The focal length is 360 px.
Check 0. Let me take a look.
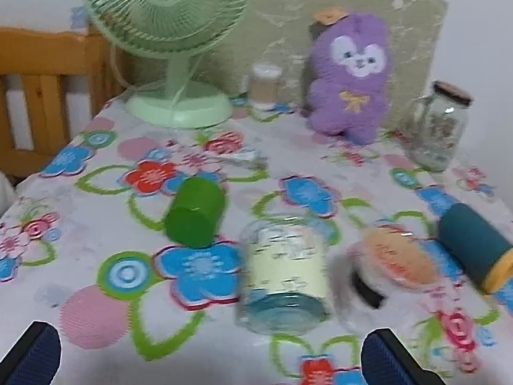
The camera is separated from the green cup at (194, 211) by 31.5 cm.
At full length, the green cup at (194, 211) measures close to 7.2 cm.
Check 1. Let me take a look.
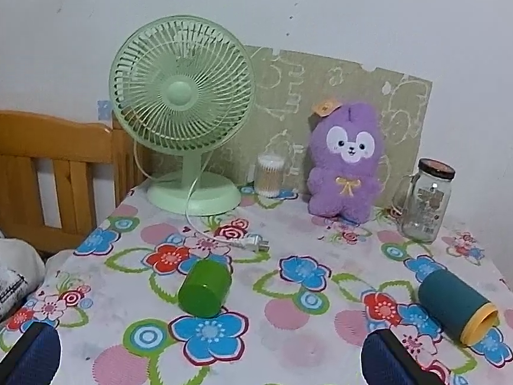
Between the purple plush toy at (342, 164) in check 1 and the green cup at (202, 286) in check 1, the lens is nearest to the green cup.
